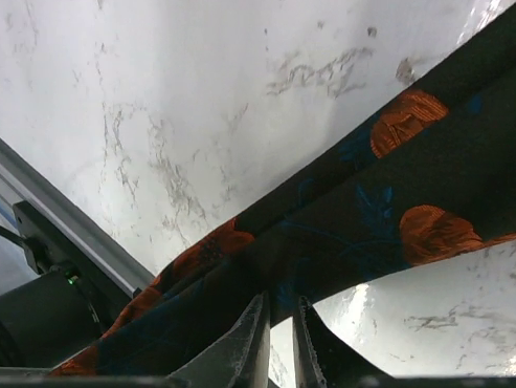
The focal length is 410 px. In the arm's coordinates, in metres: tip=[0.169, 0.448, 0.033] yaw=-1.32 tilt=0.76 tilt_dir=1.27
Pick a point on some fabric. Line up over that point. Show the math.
Fabric: at (500, 150)
Where the gripper would land: (286, 299)
Gap right in the picture ≈ 0.059 m
Gap up in the picture ≈ 0.064 m
Picture right, in the arm's axes = (cos(yaw), sin(yaw)) = (cos(-1.32), sin(-1.32)) = (0.248, -0.969)
Picture up, in the arm's axes = (-sin(yaw), cos(yaw)) = (0.969, 0.248)
Move = gap right × picture right + gap up × picture up = 0.059 × (0.248, -0.969) + 0.064 × (0.969, 0.248) = (0.077, -0.041) m
New position = tip + move = (0.169, 0.448) + (0.077, -0.041) = (0.246, 0.407) m
Length of the move = √(0.077² + (-0.041)²) = 0.087 m
Lined up already (within 0.02 m)? 0.087 ≥ 0.02, so no
